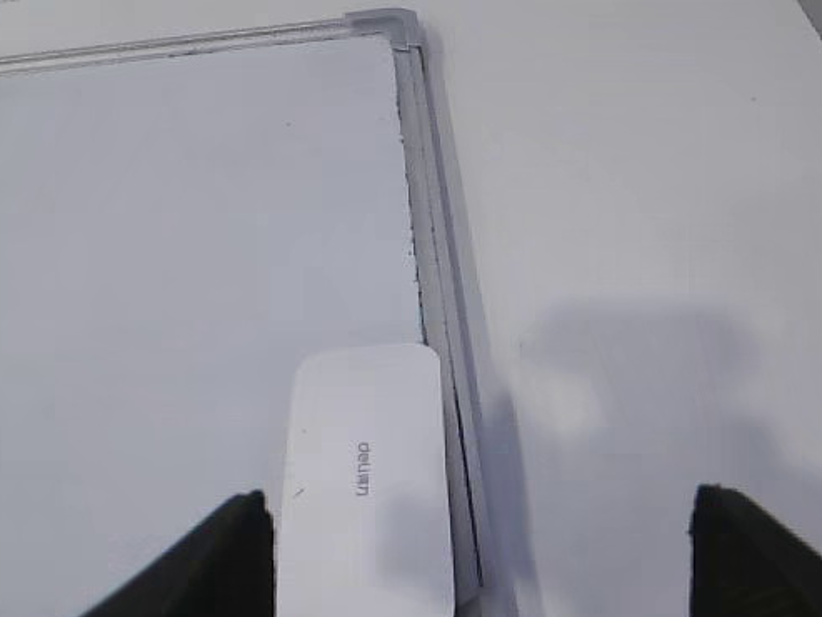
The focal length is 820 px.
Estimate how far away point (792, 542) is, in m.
0.098
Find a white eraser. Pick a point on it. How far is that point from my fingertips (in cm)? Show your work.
Where the fingertips would meet: at (478, 541), depth ≈ 12.1 cm
White eraser: at (365, 501), depth ≈ 29.7 cm
Ahead = object depth - fingertip depth = 29.7 - 12.1 = 17.6 cm
Right of the fingertips ≈ -4.2 cm
Down from the fingertips ≈ 2.2 cm
Straight-line distance = √(ahead² + right² + down²) = √(17.6² + (-4.2)² + 2.2²) = 18.2 cm
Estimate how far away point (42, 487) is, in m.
0.341
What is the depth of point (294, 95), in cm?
50.1
